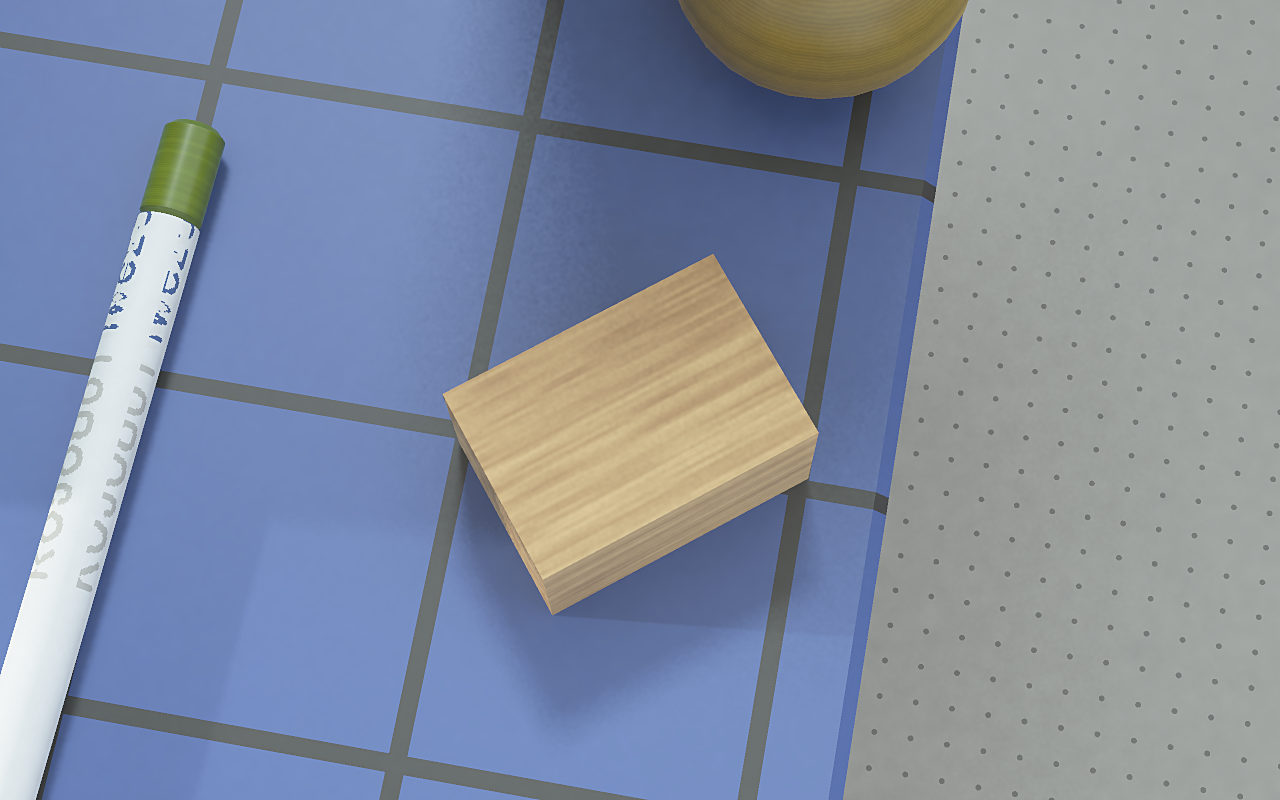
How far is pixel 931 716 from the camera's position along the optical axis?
1.202 metres

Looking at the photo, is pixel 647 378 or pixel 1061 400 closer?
pixel 647 378

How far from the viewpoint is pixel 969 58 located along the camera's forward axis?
131.1 cm

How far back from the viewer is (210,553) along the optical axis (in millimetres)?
305

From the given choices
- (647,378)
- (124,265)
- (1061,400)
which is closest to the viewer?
(647,378)

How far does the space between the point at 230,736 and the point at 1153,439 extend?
3.299 ft

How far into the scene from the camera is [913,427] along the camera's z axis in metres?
1.248

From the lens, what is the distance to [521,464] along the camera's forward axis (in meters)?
0.284

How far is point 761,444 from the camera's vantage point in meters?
0.284

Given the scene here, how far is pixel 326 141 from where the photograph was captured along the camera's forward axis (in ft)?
1.056

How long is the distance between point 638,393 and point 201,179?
7.3cm

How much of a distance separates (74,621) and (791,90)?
0.119 metres

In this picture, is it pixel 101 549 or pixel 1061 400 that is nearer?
pixel 101 549

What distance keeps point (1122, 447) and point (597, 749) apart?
98.5 cm

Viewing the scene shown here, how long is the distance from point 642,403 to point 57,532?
80 millimetres

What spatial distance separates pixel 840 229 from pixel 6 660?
0.419ft

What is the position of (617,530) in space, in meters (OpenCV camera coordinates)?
(-0.003, 0.016, 0.281)

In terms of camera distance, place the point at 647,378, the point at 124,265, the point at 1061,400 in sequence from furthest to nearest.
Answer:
the point at 1061,400 > the point at 124,265 > the point at 647,378

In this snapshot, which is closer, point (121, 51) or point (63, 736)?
point (63, 736)

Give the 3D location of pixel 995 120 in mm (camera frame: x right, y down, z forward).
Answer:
(206, -162, 1300)

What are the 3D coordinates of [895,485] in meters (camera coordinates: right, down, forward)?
(0.141, 0.047, 1.239)

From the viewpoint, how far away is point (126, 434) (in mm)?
302

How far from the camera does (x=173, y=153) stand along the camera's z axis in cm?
31.2
